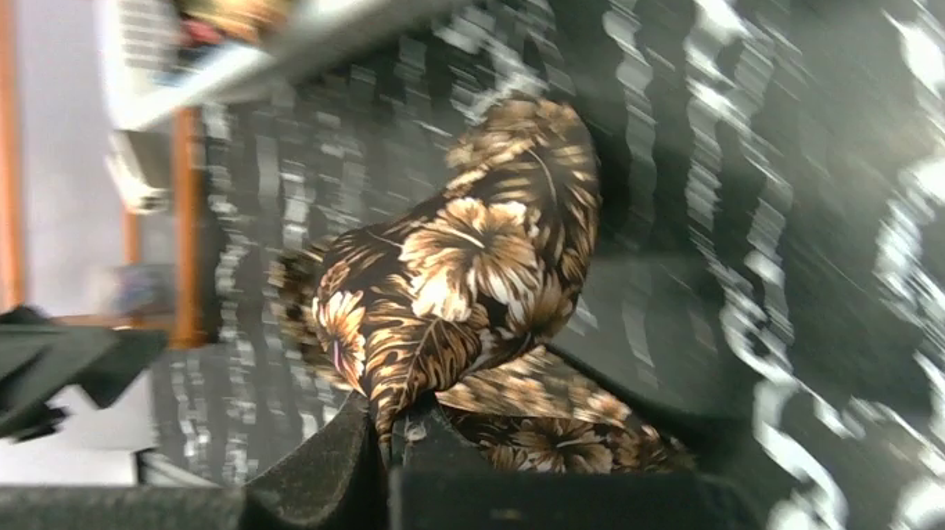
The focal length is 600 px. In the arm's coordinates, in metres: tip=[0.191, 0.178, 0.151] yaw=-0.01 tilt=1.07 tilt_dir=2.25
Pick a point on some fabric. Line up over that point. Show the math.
Fabric: at (426, 303)
Where the gripper would land: (675, 326)
Gap right in the picture ≈ 0.020 m (as if seen from straight overhead; perspective puts the point's pixel left of the landing spot)
Gap up in the picture ≈ 0.023 m
Picture right, in the arm's axes = (cos(yaw), sin(yaw)) = (cos(-0.01), sin(-0.01)) = (1.000, -0.010)
Picture up, in the arm's axes = (-sin(yaw), cos(yaw)) = (0.010, 1.000)
Move = gap right × picture right + gap up × picture up = 0.020 × (1.000, -0.010) + 0.023 × (0.010, 1.000) = (0.020, 0.023) m
Goal = tip + move = (0.191, 0.178) + (0.020, 0.023) = (0.211, 0.201) m
Distance to move = √(0.020² + 0.023²) = 0.030 m
Already lined up (within 0.02 m)? 0.030 ≥ 0.02, so no
